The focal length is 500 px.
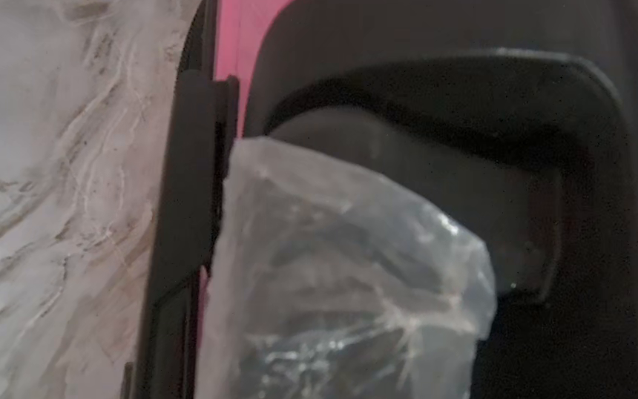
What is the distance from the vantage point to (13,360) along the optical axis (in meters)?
0.227

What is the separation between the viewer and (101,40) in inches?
11.08

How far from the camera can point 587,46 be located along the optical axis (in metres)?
0.081

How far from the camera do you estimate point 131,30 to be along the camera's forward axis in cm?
28.9

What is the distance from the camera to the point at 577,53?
0.262 feet

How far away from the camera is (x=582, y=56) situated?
0.080 meters

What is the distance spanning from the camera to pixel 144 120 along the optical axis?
279 millimetres

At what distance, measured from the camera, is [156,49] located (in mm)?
292
